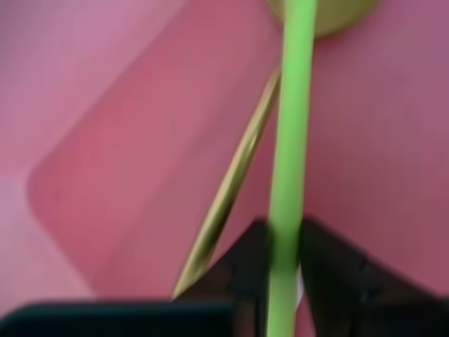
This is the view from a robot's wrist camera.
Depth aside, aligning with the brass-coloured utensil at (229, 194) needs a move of 0.018 meters left and 0.006 meters up.
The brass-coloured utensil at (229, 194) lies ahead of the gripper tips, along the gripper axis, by 0.016 meters.
